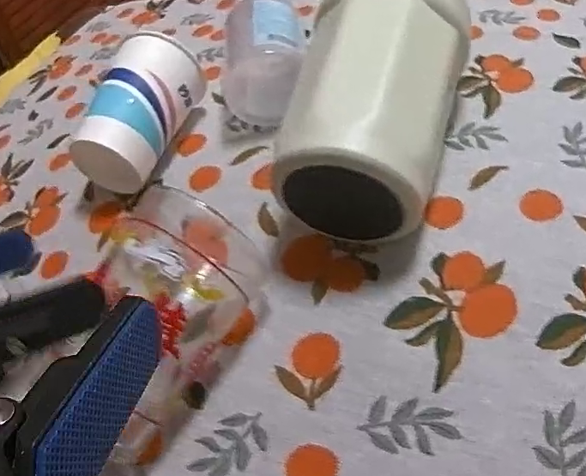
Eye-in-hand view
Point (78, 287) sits 6.4 inches from the camera.
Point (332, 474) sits 7.4 inches from the camera.
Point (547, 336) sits 7.7 inches from the camera.
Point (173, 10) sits 19.5 inches from the camera.
